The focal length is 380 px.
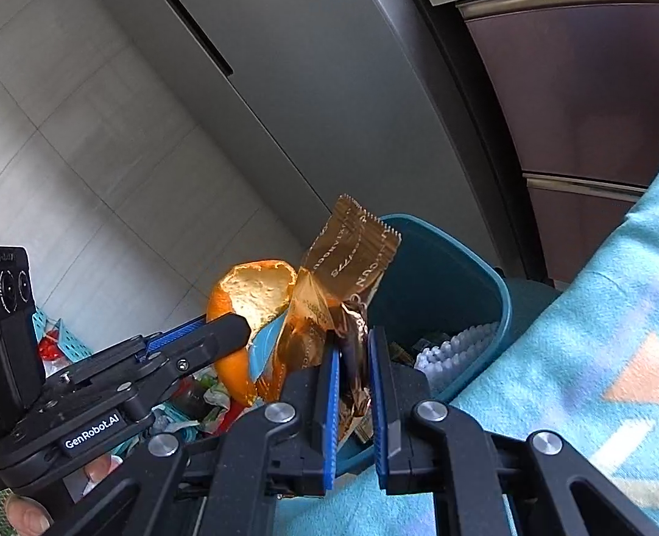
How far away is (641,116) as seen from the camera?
1.101 feet

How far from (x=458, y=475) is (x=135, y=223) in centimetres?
131.6

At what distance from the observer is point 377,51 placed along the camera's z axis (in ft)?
1.53

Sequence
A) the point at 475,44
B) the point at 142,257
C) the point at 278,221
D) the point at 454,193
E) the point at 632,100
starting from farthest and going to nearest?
the point at 278,221 → the point at 142,257 → the point at 454,193 → the point at 475,44 → the point at 632,100

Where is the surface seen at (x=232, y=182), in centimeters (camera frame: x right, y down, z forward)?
(-36.0, -31.2, 131.7)

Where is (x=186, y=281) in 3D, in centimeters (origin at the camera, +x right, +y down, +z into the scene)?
(-52.9, 5.3, 131.2)

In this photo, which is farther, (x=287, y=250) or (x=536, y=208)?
(x=287, y=250)

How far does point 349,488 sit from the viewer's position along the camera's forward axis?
0.14m

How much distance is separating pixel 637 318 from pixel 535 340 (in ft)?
0.15

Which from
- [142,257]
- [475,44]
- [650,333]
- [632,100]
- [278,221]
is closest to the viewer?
[650,333]

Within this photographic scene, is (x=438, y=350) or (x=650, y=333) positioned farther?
(x=438, y=350)

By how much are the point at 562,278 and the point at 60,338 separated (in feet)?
4.69

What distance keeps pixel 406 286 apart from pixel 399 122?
327 millimetres

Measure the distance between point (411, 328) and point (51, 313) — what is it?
124.5 centimetres

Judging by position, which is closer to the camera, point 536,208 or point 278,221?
point 536,208

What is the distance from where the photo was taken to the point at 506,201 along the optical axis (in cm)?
65.4

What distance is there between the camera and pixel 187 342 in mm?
160

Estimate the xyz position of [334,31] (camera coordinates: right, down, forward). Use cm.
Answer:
(0.3, -35.1, 47.7)

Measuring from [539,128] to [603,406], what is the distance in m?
0.53

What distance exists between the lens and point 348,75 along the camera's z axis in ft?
1.79

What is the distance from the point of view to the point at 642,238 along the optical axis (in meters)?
0.12

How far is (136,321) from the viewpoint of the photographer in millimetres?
1239

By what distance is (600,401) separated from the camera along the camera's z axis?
0.337 ft
